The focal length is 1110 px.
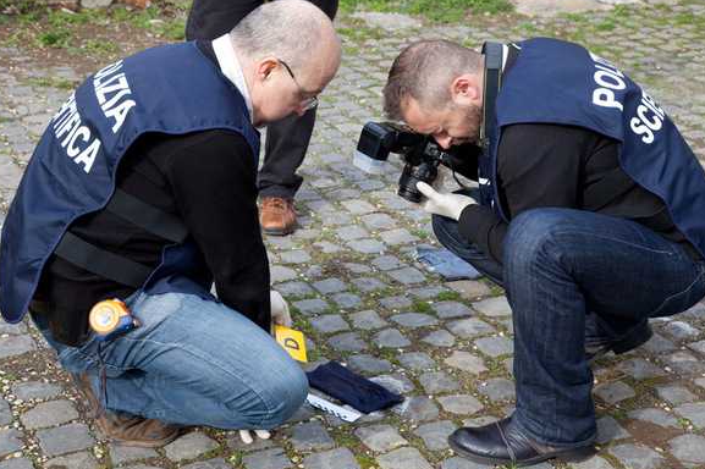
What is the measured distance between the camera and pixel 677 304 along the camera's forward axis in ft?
10.8

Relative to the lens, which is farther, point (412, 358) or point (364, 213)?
point (364, 213)

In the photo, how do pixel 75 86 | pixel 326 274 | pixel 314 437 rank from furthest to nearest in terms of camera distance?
1. pixel 75 86
2. pixel 326 274
3. pixel 314 437

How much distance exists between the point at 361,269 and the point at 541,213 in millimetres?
1586

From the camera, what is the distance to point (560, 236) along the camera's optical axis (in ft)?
9.75

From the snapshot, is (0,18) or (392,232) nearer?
(392,232)

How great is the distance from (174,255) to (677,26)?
244 inches

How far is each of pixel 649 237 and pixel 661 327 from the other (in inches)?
41.1

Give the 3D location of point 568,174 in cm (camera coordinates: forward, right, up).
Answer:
(301, 59, 16)

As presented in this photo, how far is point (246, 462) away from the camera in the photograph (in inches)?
126

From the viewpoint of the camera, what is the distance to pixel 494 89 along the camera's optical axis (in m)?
3.13

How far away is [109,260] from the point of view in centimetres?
298

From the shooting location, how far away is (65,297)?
302cm

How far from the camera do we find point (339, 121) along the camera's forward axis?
6.18 meters

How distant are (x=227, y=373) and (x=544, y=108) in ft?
3.70

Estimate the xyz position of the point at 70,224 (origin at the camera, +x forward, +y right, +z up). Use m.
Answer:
(2.93, -0.75, 0.03)

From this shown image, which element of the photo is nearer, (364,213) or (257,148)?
(257,148)

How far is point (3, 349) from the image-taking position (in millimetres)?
3771

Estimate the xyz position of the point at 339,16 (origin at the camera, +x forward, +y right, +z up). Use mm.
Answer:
(8124, -99, 1602)

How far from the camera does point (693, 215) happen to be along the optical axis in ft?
10.5

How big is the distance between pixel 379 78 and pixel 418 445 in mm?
3949

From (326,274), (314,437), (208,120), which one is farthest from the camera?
(326,274)

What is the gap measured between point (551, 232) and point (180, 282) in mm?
1044
